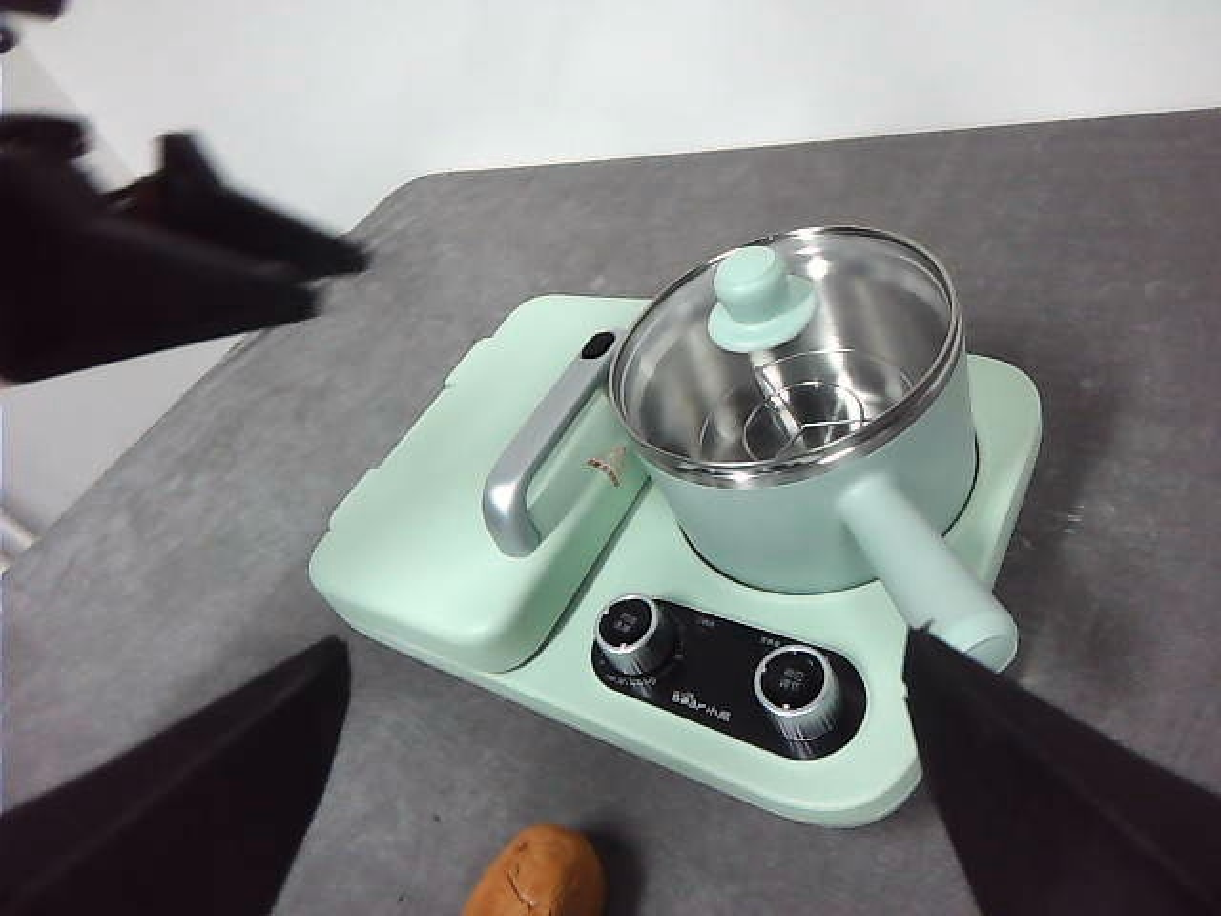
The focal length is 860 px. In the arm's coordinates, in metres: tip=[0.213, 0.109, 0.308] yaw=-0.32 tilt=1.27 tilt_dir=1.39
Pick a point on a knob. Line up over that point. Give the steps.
Knob: pixel (794, 678)
Spot straight below the gripper: below the image
Error right in the image ≈ -0.016 m
Error up in the image ≈ 0.136 m
Image right, in the arm's axes = (cos(yaw), sin(yaw)) = (cos(-0.32), sin(-0.32)) = (0.949, -0.315)
Image up, in the arm's axes = (-sin(yaw), cos(yaw)) = (0.315, 0.949)
Move = error right × image right + error up × image up = -0.016 × (0.949, -0.315) + 0.136 × (0.315, 0.949) = (0.028, 0.134) m
New position = tip + move = (0.213, 0.109) + (0.028, 0.134) = (0.241, 0.243) m
Length of the move = √(0.028² + 0.134²) = 0.137 m
Lined up before the move (within 0.02 m)? 0.137 ≥ 0.02, so no
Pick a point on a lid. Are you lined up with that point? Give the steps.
Lid: pixel (786, 357)
Spot straight below the gripper: below the image
Error right in the image ≈ 0.019 m
Error up in the image ≈ 0.251 m
Image right, in the arm's axes = (cos(yaw), sin(yaw)) = (cos(-0.32), sin(-0.32)) = (0.949, -0.315)
Image up, in the arm's axes = (-sin(yaw), cos(yaw)) = (0.315, 0.949)
Move = error right × image right + error up × image up = 0.019 × (0.949, -0.315) + 0.251 × (0.315, 0.949) = (0.097, 0.232) m
New position = tip + move = (0.213, 0.109) + (0.097, 0.232) = (0.310, 0.341) m
Length of the move = √(0.097² + 0.232²) = 0.251 m
Lined up (within 0.02 m)? 0.251 ≥ 0.02, so no
